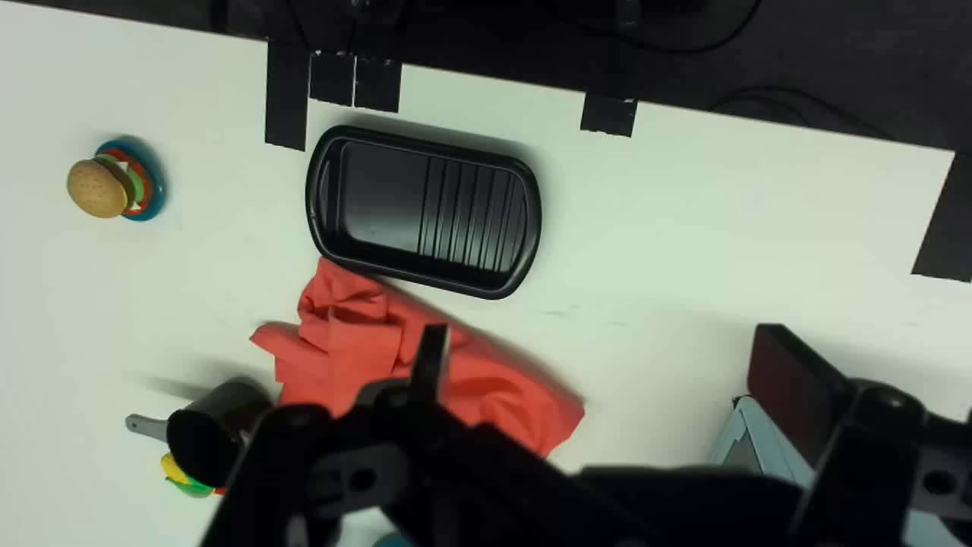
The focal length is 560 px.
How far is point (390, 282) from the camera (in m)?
0.65
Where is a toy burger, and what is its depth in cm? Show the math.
Position in the image: (114, 181)
Endpoints: (113, 217), (120, 141)
Apparent size = sqrt((120 - 113)^2 + (217 - 141)^2) = 76 px
Real size: about 9.2 cm
Distance from the camera = focal length * real size / apparent size = 560 * 9.2 / 76 = 67.8 cm
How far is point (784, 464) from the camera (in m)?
0.47
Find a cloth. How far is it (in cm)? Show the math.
Position in the image: (486, 371)
Endpoints: (282, 322), (570, 436)
Apparent size = sqrt((570 - 282)^2 + (436 - 322)^2) = 310 px
Real size: about 37.9 cm
Distance from the camera = focal length * real size / apparent size = 560 * 37.9 / 310 = 68.5 cm
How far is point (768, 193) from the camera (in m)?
0.53
